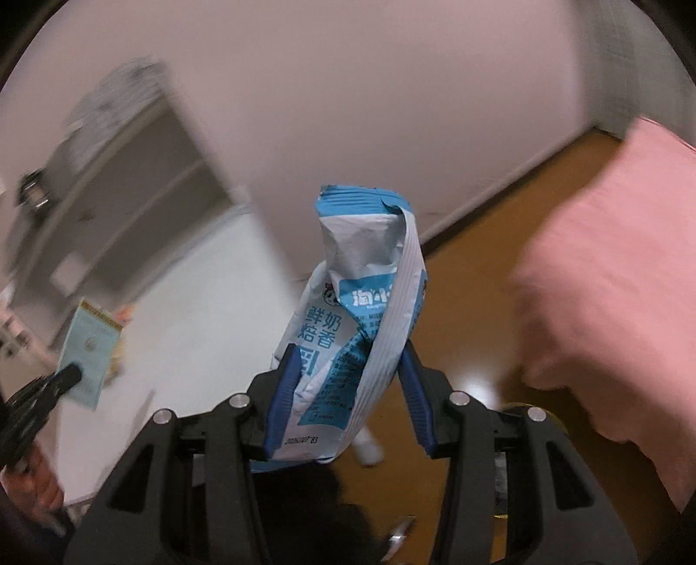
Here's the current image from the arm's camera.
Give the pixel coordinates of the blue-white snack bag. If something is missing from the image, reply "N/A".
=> [357, 330]
